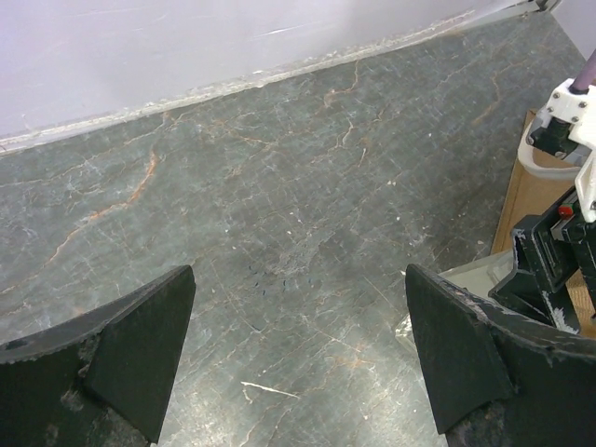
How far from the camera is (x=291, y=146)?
511 mm

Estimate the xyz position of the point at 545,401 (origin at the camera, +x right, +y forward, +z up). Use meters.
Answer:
(0.042, 0.063, -0.031)

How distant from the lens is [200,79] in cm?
47.9

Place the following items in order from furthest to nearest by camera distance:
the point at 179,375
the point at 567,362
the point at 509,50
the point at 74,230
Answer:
the point at 509,50
the point at 74,230
the point at 179,375
the point at 567,362

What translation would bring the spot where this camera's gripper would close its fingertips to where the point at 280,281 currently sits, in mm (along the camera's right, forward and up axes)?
(-26, 302, -54)

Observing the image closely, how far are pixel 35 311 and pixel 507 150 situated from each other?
2.209 feet

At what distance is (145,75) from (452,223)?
17.51 inches

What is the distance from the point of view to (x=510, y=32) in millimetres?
646

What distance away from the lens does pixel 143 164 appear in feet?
1.547

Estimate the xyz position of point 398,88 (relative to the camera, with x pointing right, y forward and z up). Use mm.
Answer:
(148, 569, 210)

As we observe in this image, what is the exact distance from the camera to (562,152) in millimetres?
217

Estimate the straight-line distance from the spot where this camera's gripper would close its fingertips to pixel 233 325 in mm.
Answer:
306

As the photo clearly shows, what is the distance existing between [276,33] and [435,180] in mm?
296

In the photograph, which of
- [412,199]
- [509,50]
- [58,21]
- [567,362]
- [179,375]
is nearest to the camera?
[567,362]

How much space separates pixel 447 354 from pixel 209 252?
1.240 feet

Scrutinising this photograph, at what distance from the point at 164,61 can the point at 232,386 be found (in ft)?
1.266

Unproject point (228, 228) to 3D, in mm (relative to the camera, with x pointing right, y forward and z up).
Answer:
(-95, 462, -7)

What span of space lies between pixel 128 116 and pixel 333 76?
0.302 metres

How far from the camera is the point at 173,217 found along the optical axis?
0.456 metres

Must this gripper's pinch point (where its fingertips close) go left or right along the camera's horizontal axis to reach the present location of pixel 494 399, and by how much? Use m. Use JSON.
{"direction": "right", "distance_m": 0.045}

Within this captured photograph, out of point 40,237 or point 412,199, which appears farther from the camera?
point 412,199

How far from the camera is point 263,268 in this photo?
452mm

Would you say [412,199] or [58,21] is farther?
[412,199]

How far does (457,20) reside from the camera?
2.031 ft

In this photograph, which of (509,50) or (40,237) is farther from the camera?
(509,50)

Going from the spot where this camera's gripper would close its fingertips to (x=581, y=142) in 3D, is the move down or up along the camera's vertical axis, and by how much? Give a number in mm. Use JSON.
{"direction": "up", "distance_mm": 66}

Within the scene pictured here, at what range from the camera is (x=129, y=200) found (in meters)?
0.455
